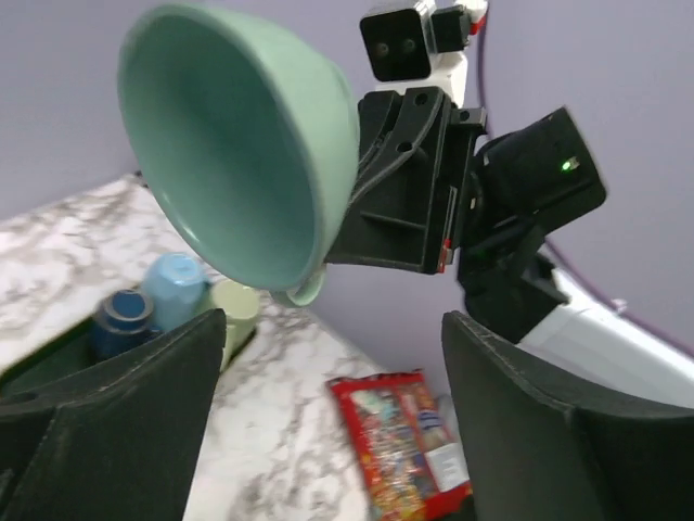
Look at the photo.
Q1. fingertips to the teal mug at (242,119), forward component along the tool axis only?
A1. 7.0 cm

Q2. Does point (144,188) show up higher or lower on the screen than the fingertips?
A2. higher

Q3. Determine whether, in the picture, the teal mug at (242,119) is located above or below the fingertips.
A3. above

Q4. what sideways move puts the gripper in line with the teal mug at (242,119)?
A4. left 3.6 cm

